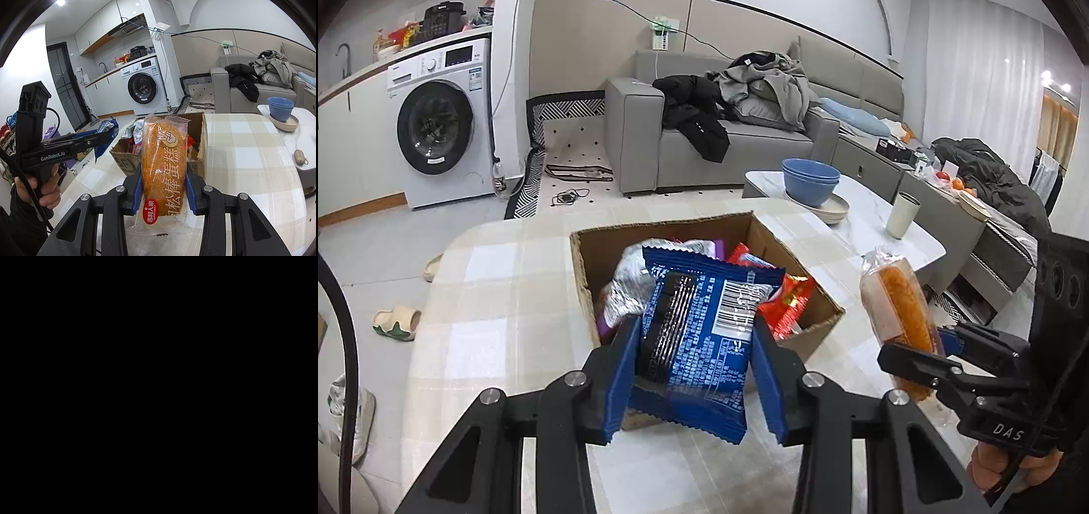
Question: distance from camera to the box at x=126, y=159?
(1) 0.06 metres
(2) 0.52 metres
(3) 0.26 metres
(4) 0.13 metres
Answer: 3

Question: Given the spot at pixel x=258, y=145 and the spot at pixel x=132, y=88, return the one closer to the camera.
(1) the spot at pixel x=258, y=145
(2) the spot at pixel x=132, y=88
Answer: 1

Question: Estimate the distance between the camera and the spot at pixel x=104, y=106.
(1) 0.57 metres
(2) 2.41 metres
(3) 1.17 metres
Answer: 2

